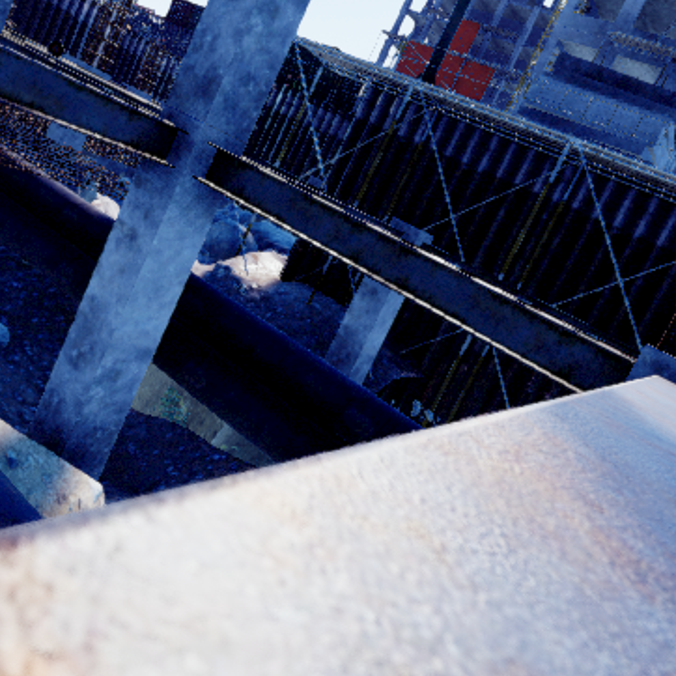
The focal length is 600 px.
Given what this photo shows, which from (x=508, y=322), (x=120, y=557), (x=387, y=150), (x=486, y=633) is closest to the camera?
(x=120, y=557)

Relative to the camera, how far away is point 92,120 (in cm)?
530

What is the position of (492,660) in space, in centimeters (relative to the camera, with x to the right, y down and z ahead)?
(7, 14, 27)

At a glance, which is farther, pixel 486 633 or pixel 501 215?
pixel 501 215

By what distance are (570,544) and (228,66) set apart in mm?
6000

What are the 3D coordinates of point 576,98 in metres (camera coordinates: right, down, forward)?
(6.81, -6.85, 16.01)

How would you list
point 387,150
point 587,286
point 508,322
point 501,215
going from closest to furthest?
point 508,322 < point 587,286 < point 501,215 < point 387,150

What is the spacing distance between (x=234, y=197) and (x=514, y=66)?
7090 centimetres

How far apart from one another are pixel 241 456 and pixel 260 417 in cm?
149

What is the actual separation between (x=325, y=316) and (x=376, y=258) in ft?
30.8

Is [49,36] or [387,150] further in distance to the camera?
[49,36]

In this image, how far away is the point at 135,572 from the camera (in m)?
0.23

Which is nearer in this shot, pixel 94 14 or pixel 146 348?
pixel 146 348

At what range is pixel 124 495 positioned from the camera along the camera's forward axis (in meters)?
8.51

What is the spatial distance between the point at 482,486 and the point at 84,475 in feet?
21.7

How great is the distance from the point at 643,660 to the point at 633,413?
109cm

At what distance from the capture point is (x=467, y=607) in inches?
11.7

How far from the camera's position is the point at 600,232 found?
41.4ft

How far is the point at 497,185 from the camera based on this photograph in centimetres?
1383

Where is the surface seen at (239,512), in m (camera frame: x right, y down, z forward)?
(-0.04, 0.08, 0.29)

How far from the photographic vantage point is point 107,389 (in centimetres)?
660

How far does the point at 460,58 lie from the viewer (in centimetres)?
6330

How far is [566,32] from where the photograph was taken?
3593 centimetres
